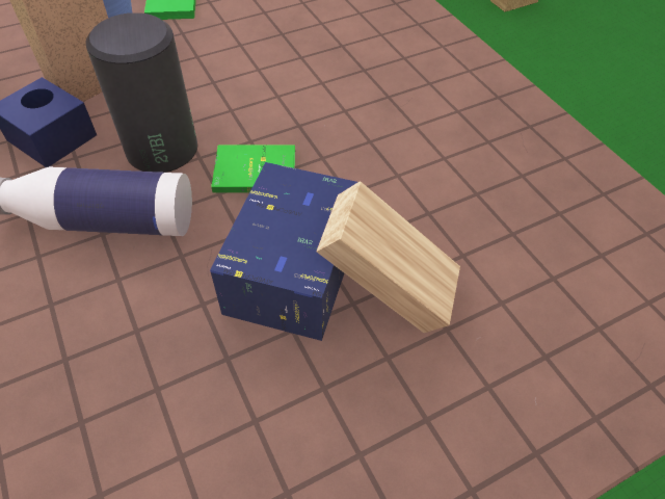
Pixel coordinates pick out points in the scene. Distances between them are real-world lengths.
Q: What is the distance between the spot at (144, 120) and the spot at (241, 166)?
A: roughly 91 mm
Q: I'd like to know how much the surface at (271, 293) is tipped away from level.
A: roughly 90 degrees
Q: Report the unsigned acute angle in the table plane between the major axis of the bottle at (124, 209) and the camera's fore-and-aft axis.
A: roughly 88 degrees
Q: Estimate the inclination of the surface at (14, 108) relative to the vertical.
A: roughly 90 degrees
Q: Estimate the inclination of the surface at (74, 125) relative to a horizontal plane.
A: roughly 90 degrees
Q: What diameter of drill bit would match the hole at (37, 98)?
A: roughly 29 mm
